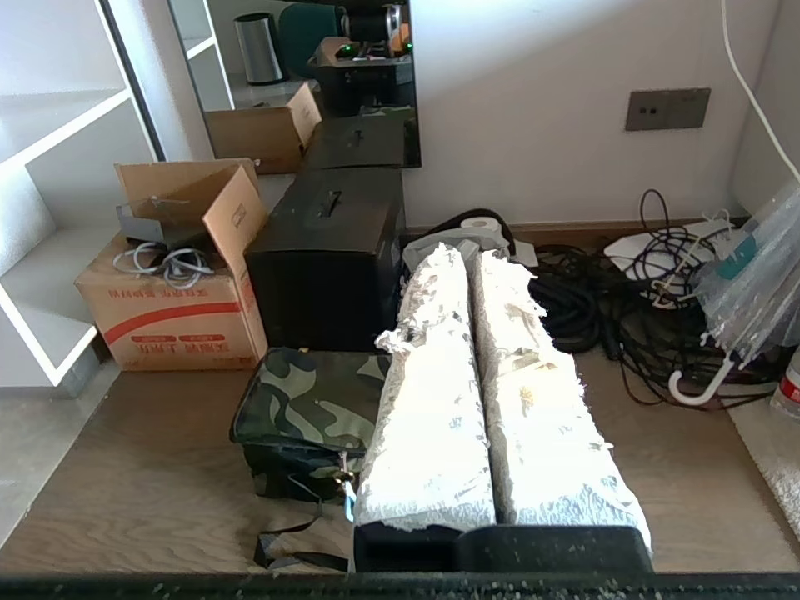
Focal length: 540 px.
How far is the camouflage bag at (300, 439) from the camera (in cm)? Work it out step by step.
Actual span ≈ 23.4 cm
Edges: (287, 497), (321, 351)
Span in pixels = √((321 − 287)² + (497 − 351)²) = 150 px
Depth = focal length × actual span ÷ span in pixels = 540 × 23.4 ÷ 150 = 84.2 cm
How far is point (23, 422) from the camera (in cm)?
105.6
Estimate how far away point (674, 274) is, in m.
1.179
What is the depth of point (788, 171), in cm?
108.7
